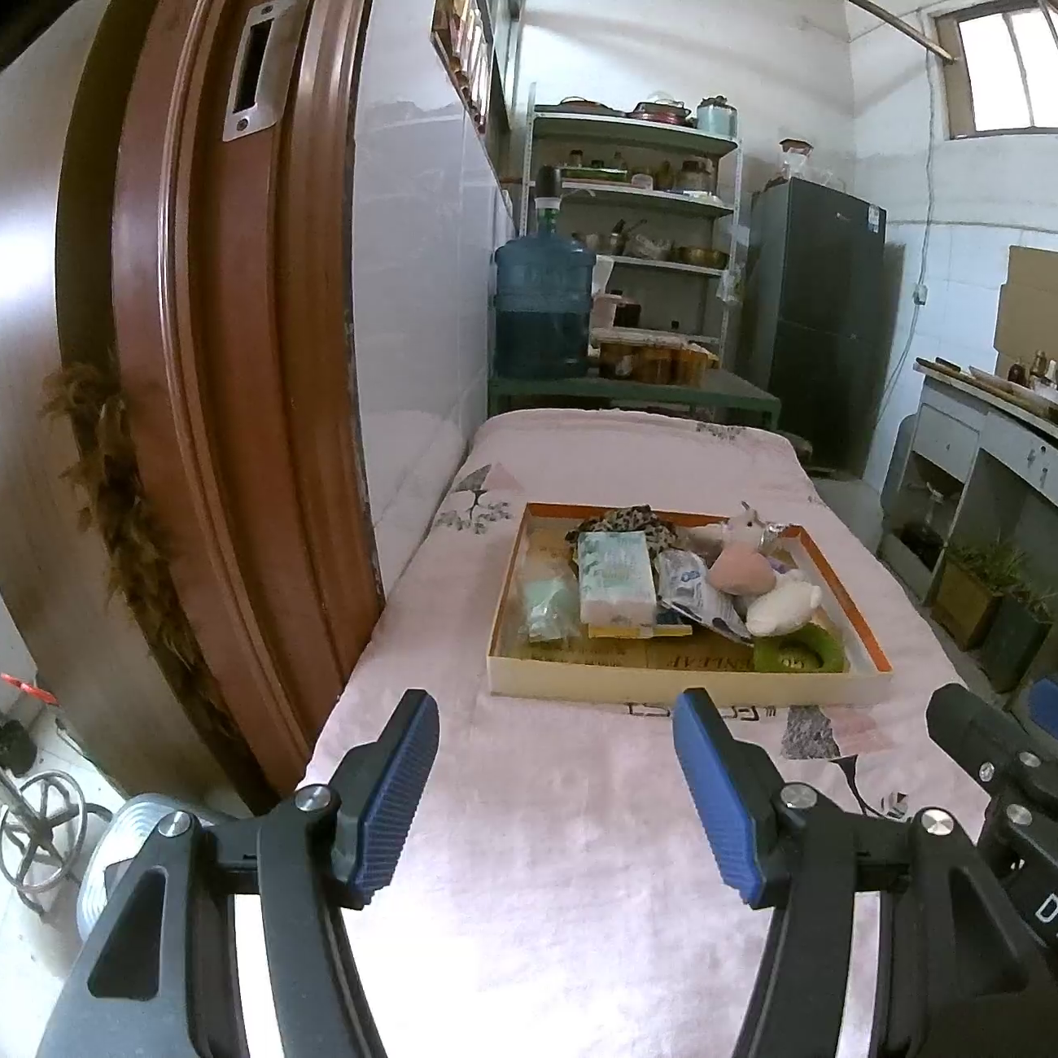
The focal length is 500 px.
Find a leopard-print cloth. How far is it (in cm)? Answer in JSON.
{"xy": [624, 518], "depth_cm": 44.1}
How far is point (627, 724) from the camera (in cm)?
31.1
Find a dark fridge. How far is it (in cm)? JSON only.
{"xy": [818, 318], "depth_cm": 192.2}
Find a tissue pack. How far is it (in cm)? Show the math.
Position in the image: (616, 574)
Edges: (580, 581), (653, 577)
Size in the image = √((653 - 580)² + (581 - 577)²) = 73 px
Physical size ≈ 5.3 cm
Distance from the camera = focal length × physical size / size in the image = 500 × 5.3 / 73 = 36.3 cm
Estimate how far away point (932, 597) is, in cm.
129.3
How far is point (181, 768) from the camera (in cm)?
42.5
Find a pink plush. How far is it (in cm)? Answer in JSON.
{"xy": [741, 568], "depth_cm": 34.9}
